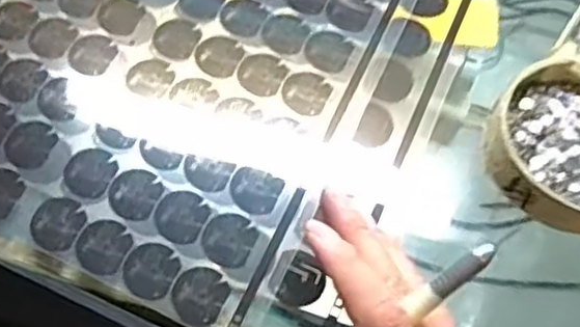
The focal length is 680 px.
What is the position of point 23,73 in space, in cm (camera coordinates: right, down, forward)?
(-13.8, -4.7, 33.5)

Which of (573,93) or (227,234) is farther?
(573,93)

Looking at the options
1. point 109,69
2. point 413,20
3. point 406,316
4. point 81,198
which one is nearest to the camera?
point 406,316

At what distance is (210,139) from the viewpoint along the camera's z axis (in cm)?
33.0

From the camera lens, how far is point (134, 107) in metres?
0.333

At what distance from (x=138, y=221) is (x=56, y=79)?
0.300 feet

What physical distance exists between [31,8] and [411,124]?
21.0 cm

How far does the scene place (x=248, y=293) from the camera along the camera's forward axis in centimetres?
29.9

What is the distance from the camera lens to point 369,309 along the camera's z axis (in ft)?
0.786

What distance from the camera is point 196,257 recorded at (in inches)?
11.89

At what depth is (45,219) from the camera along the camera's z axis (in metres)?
0.302

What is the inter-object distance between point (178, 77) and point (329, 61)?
0.079 m

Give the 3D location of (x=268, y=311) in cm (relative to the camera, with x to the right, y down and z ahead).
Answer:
(-1.0, 6.6, 29.8)

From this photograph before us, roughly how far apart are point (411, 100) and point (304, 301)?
120mm

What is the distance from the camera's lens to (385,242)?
28.1cm

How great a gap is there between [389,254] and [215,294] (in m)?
0.078

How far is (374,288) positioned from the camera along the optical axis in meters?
0.244

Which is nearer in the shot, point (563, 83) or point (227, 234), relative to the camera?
point (227, 234)

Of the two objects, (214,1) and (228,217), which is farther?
(214,1)

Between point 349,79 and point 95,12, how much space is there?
14.0 centimetres

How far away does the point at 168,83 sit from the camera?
343 mm

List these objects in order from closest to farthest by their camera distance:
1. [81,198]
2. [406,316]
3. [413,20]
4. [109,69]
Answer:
[406,316]
[81,198]
[109,69]
[413,20]

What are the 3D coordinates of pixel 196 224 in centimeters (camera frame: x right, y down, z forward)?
(-4.4, 2.8, 30.9)
